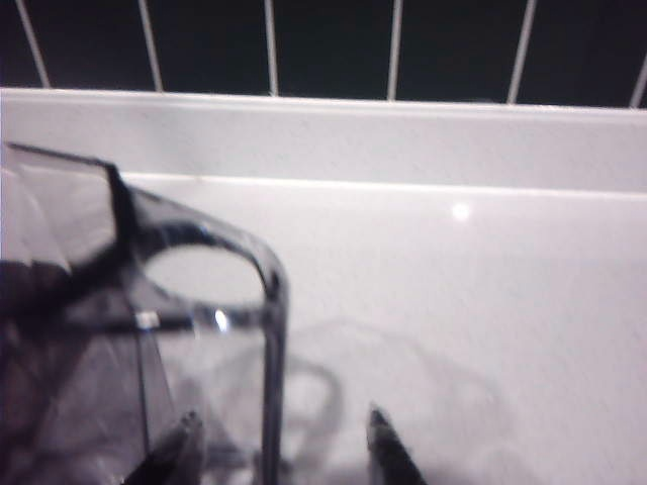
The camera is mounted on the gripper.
The distance between the lens and the point at (549, 90) is 29.3 cm.
From where the picture was taken, the point at (561, 406) is about 17.3 cm away.
The direct distance between the point at (503, 312) and the point at (585, 30) works out to 18.2 cm.
